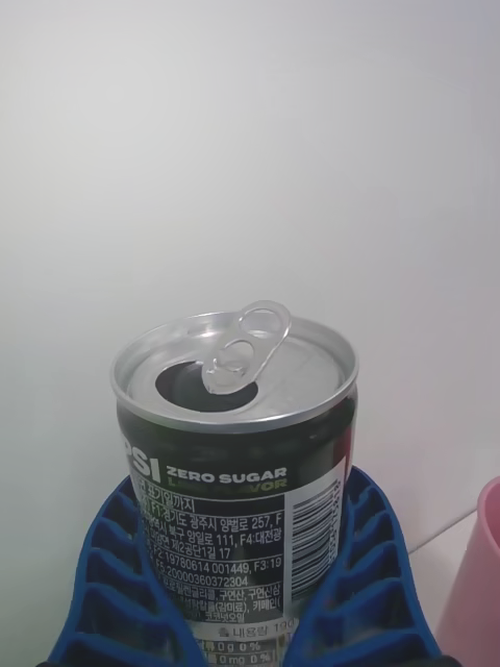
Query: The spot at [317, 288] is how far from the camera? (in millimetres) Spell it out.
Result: two hundred fifty-five millimetres
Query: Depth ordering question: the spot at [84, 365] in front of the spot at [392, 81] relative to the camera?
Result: yep
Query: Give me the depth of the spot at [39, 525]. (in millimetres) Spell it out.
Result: two hundred sixteen millimetres
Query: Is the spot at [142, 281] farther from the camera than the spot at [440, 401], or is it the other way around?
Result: the spot at [440, 401]
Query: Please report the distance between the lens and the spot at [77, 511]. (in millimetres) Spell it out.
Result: two hundred twenty-three millimetres
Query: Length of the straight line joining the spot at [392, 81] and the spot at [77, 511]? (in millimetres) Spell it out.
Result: three hundred two millimetres
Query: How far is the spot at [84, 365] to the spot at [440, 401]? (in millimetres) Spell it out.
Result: three hundred twenty millimetres
